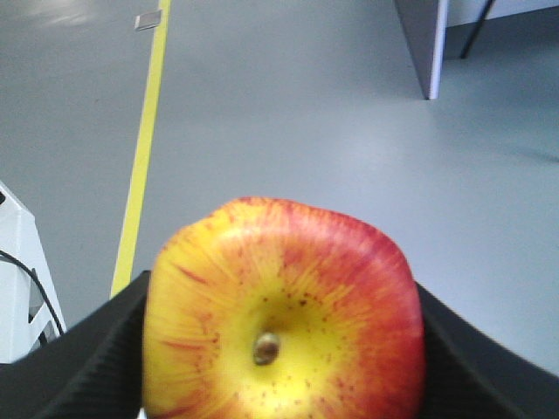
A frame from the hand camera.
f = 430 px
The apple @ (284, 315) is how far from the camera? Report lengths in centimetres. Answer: From where the picture was taken, the apple @ (284, 315) is about 9.8 cm away.
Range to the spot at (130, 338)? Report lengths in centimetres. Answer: The z-distance from the camera to the spot at (130, 338) is 9.3 cm.
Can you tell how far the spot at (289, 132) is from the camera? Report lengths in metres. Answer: Seen from the camera, the spot at (289, 132) lies at a depth of 1.493 m.
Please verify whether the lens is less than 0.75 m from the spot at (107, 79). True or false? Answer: false
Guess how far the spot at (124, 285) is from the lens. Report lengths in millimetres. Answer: The camera is separated from the spot at (124, 285) by 1349 mm.
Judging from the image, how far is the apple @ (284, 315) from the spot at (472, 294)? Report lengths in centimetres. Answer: The distance from the apple @ (284, 315) to the spot at (472, 294) is 114.0 cm.
